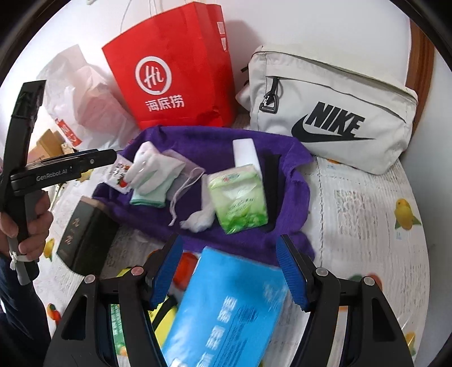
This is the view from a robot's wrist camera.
Question: The purple towel located at (208, 147) stays where it is. Does the black box located at (90, 232) need to be moved left or right to reach it?
Answer: Right.

Question: vertically in the picture, does the purple towel located at (208, 147) go down or up to reach the black box located at (90, 232)?
Answer: Down.

Question: Imagine the robot picked up the black box located at (90, 232) and placed it at the purple towel located at (208, 147). Would it have moved the object closer to the camera or farther from the camera?
Answer: Farther.

Question: Which way does the purple towel located at (208, 147) need to move relative to the camera to reach the green tissue pack, farther or closer?
Answer: Closer.

Question: Horizontally, relative to the green tissue pack, is the black box located at (90, 232) left or right in the picture?
Answer: Left.

Question: Estimate the width of the green tissue pack: is it above 0.1 m? True or false?
Answer: False.

